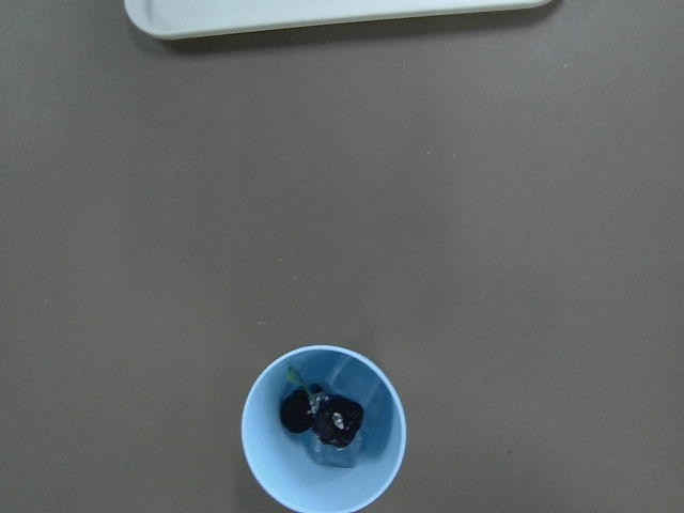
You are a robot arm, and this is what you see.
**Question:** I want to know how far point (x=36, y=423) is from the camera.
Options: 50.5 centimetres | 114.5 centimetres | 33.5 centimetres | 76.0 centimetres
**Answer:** 33.5 centimetres

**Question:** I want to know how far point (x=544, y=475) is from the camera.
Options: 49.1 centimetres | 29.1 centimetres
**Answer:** 29.1 centimetres

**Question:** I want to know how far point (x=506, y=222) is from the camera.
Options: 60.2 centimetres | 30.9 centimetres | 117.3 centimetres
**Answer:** 30.9 centimetres

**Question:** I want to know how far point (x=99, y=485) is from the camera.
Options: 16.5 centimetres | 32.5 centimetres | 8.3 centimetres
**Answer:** 32.5 centimetres

